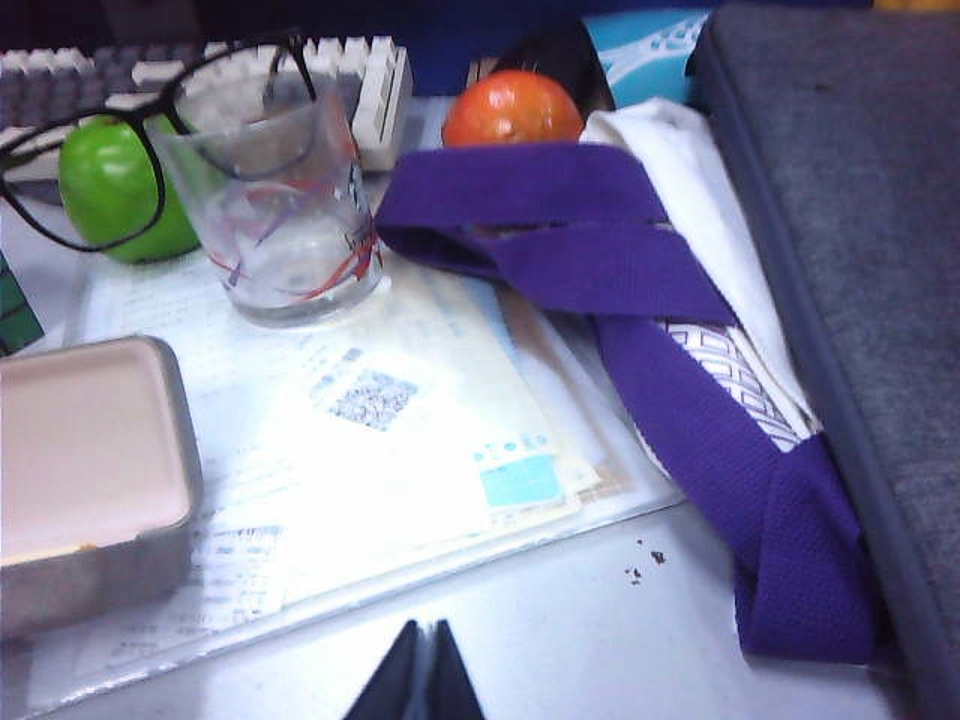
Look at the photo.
Please give the horizontal and the vertical move that line up the jaws with the grey bag at column 855, row 195. Measure in centimetres. A rough figure will do.
Right 14cm / up 0cm
What movement along the gripper's own three axes takes its tips to the orange ball at column 512, row 110, in centimetres? A rough figure will do.
Right 1cm / up 1cm / forward 30cm
From this vantage point, how far off is the green apple at column 113, row 189, in centimetres? A rough figure will do.
34cm
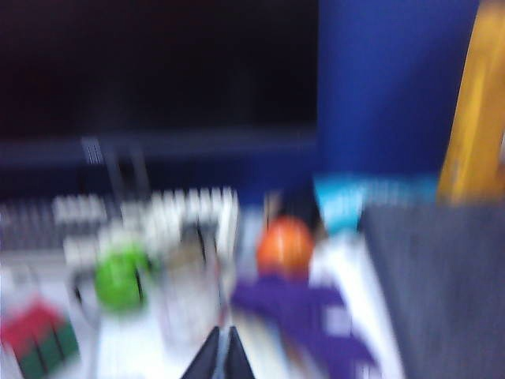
From this vantage point, how far off is the purple strap at column 303, row 312, in centimetres? A rough figure will do.
35cm
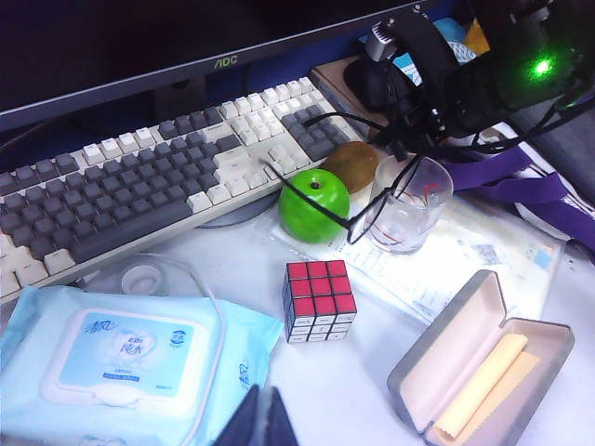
From this vantage point, how far off is the apple at column 314, row 204, in centimetres? A rough figure will do.
43cm
